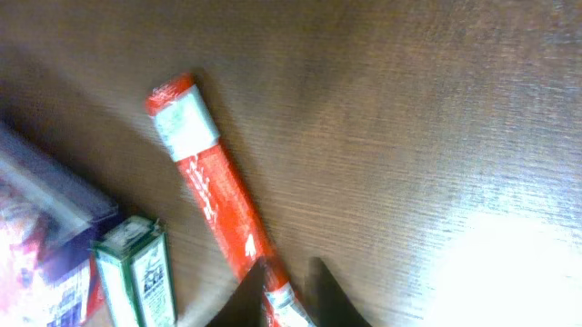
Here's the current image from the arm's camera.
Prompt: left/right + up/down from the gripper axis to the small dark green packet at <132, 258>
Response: left: 8.8 centimetres, down: 4.6 centimetres

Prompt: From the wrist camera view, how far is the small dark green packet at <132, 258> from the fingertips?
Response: 11.3 centimetres

